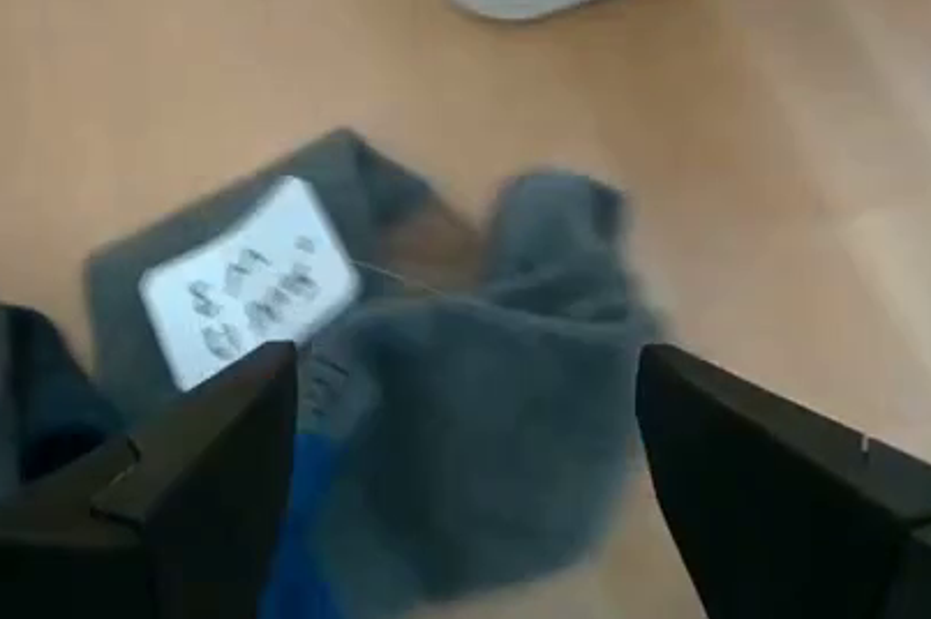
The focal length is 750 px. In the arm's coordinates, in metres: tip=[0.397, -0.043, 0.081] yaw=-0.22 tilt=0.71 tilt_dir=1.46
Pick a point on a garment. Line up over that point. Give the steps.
Garment: at (467, 382)
Going straight down, the gripper lands at: (480, 445)
Offset right in the picture ≈ -0.002 m
Offset up in the picture ≈ 0.015 m
Picture right, in the arm's axes = (cos(yaw), sin(yaw)) = (cos(-0.22), sin(-0.22)) = (0.976, -0.218)
Picture up, in the arm's axes = (-sin(yaw), cos(yaw)) = (0.218, 0.976)
Move = offset right × picture right + offset up × picture up = -0.002 × (0.976, -0.218) + 0.015 × (0.218, 0.976) = (0.001, 0.015) m
Goal = tip + move = (0.397, -0.043) + (0.001, 0.015) = (0.398, -0.028) m
Length of the move = √(0.001² + 0.015²) = 0.015 m
Lined up already (within 0.02 m)? 0.015 < 0.02, so yes
